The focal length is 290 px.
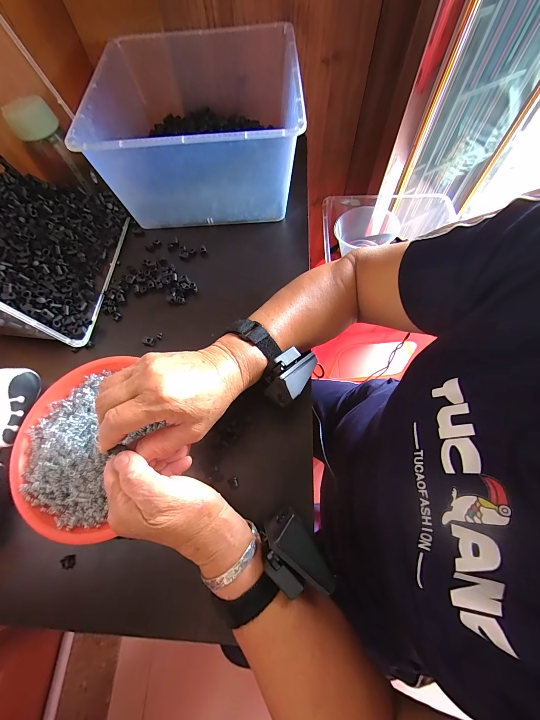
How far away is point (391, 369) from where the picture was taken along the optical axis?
3.131 ft

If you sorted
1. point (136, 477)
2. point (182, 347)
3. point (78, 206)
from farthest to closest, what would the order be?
point (78, 206) → point (182, 347) → point (136, 477)

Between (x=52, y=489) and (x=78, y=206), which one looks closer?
(x=52, y=489)

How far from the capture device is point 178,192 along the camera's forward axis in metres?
0.42

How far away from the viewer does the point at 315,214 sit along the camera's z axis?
0.84 meters

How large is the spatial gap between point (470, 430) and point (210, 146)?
411 millimetres

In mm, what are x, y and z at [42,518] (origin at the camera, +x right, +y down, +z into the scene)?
(-231, 161, 290)

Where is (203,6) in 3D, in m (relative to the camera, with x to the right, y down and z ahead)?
(-0.101, -0.538, 0.434)

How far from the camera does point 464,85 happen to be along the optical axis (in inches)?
22.23

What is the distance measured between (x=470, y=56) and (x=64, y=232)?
0.77m

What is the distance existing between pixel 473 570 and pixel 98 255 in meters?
0.56

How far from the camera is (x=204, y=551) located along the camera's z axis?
22.0 cm

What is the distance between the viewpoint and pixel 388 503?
267 mm

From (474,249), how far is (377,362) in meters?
0.90

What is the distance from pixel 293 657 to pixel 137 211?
560 mm

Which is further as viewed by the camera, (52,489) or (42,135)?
(42,135)

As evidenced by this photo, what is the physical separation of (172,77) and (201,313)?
0.45 m

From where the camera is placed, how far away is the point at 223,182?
408mm

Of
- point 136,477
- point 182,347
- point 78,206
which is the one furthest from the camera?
point 78,206

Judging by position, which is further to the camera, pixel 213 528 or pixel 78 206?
pixel 78 206

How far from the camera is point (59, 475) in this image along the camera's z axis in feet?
0.99

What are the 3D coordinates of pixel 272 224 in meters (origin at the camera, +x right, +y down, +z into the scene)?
(0.005, -0.229, 0.482)

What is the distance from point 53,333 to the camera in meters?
0.35
